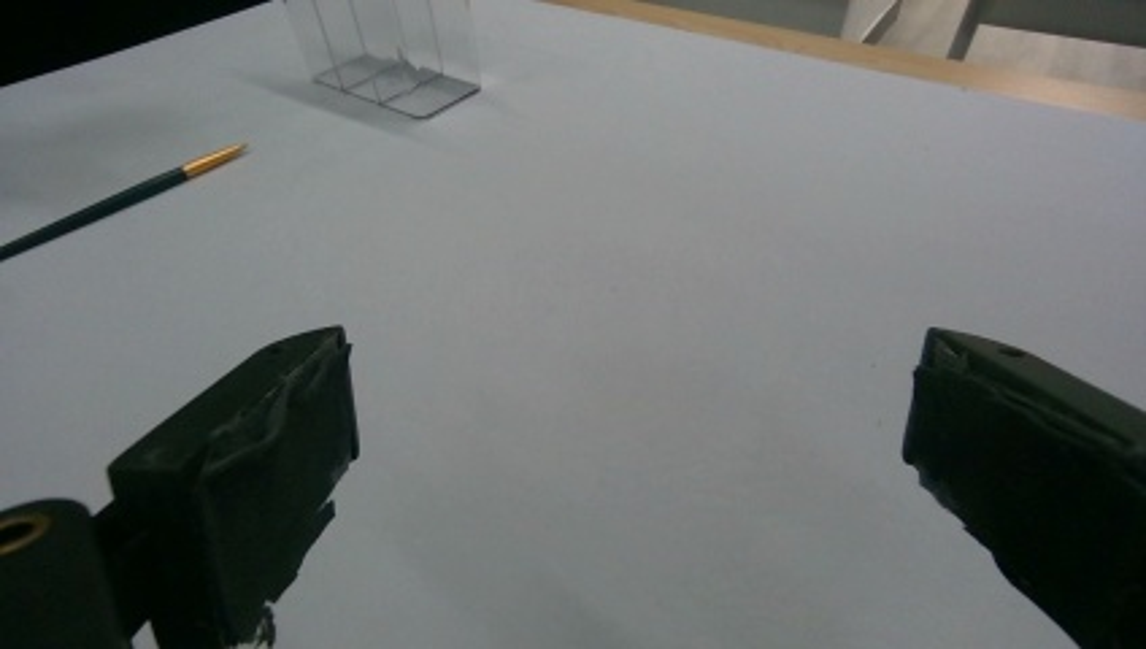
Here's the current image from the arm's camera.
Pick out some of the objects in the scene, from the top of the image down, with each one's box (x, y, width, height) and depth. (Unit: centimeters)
clear plastic container: [284, 0, 197, 119]; 36.4 cm
black paintbrush: [0, 143, 246, 119]; 33.6 cm

